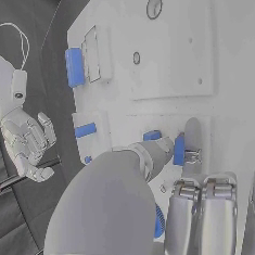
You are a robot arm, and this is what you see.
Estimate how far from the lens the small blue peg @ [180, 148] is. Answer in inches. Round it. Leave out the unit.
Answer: 5
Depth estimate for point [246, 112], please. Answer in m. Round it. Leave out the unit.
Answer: 0.10
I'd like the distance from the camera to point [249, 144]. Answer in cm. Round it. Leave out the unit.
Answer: 10
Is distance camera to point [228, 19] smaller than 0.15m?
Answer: Yes.
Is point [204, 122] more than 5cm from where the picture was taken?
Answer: Yes.
